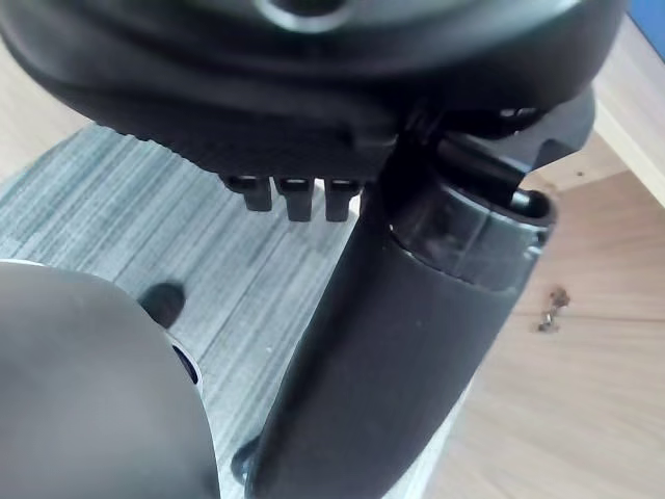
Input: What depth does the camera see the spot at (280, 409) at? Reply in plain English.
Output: The spot at (280, 409) sits about 0.075 m away.
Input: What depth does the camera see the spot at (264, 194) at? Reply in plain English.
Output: The spot at (264, 194) sits about 0.131 m away.
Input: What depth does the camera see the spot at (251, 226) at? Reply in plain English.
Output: The spot at (251, 226) sits about 0.596 m away.
